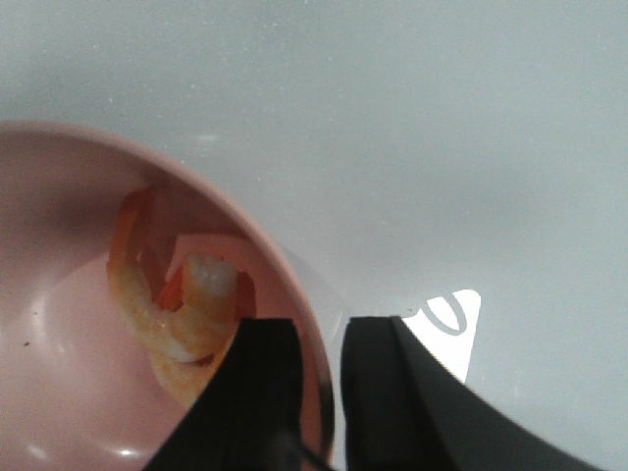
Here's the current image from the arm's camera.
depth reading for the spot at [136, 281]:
156 millimeters.
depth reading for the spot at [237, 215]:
155 millimeters.
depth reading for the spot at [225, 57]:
160 millimeters.
